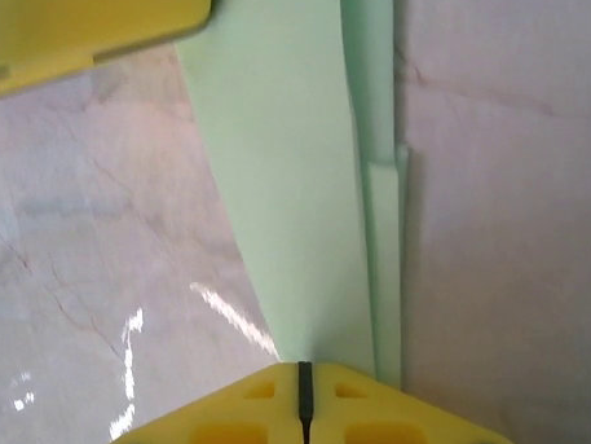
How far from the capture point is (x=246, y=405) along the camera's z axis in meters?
0.07

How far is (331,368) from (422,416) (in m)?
0.02

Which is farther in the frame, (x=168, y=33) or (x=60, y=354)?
(x=60, y=354)

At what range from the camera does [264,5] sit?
81mm

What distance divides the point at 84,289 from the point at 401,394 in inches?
4.06

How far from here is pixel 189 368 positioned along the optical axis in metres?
0.12

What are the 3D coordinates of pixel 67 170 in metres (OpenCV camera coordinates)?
(-0.061, -0.014, 0.136)

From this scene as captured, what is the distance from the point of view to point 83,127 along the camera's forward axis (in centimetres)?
12.7

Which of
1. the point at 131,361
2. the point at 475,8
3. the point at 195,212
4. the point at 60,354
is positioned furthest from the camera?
the point at 60,354

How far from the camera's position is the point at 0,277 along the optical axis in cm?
18.4

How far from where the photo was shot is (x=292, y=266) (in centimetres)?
9.2

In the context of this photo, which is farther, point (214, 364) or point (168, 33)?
point (214, 364)

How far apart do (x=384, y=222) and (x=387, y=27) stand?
0.03 meters

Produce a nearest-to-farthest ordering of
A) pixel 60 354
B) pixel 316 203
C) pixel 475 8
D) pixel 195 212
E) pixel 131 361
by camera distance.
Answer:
1. pixel 475 8
2. pixel 316 203
3. pixel 195 212
4. pixel 131 361
5. pixel 60 354

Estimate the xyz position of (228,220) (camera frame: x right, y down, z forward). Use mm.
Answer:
(-13, 0, 102)

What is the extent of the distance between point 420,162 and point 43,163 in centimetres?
11.5

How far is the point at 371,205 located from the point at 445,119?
0.056 ft

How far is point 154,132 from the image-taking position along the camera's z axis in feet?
0.36

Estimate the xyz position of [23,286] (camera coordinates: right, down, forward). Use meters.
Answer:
(-0.093, 0.022, 0.174)

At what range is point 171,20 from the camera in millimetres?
77

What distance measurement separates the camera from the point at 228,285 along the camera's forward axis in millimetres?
107

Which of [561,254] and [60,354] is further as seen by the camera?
[60,354]

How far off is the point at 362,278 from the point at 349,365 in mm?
17
